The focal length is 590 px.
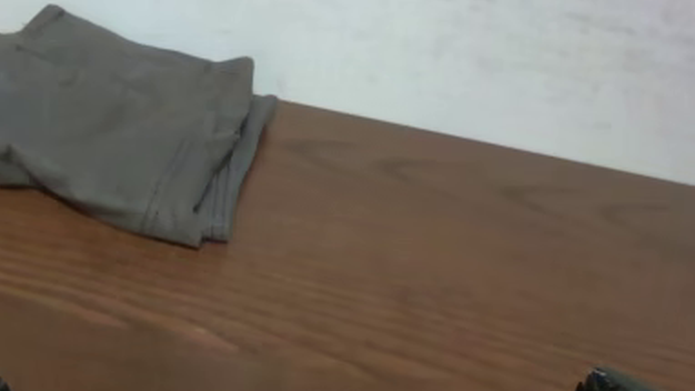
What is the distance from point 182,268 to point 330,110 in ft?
0.957

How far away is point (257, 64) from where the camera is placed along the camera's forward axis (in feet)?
1.893

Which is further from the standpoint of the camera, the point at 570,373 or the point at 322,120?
the point at 322,120

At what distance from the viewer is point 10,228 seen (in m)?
0.351

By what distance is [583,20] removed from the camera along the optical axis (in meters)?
0.551

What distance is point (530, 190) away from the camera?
555mm

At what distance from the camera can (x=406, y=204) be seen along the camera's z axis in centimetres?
48.3

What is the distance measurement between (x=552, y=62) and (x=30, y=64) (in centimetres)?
46.0

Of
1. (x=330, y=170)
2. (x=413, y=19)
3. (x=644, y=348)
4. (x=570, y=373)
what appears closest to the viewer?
(x=570, y=373)

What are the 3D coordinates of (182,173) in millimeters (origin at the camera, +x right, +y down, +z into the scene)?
(-113, -15, 396)

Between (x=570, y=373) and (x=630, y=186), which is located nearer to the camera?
(x=570, y=373)

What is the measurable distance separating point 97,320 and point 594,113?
1.627ft

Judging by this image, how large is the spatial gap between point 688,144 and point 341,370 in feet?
1.551

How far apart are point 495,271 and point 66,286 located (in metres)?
0.286

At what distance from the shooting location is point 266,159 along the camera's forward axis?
1.620 ft

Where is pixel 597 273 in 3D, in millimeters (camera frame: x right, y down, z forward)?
(186, 59, 460)

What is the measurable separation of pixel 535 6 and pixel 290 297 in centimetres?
35.9

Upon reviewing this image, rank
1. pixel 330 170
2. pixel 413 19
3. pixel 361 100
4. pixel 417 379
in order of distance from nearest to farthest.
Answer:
pixel 417 379
pixel 330 170
pixel 413 19
pixel 361 100

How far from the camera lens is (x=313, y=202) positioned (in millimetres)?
455

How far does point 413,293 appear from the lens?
38.8 cm

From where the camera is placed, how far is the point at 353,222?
1.453 ft

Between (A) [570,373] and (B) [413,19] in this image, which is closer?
(A) [570,373]

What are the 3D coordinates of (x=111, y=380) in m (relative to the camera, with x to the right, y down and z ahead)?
(-0.115, 0.091, 0.279)
